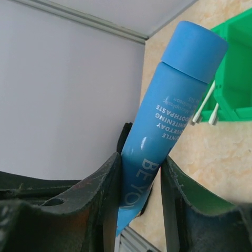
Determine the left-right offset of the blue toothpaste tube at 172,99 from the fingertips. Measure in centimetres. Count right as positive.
1.6
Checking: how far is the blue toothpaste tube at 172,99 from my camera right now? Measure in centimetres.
11.1
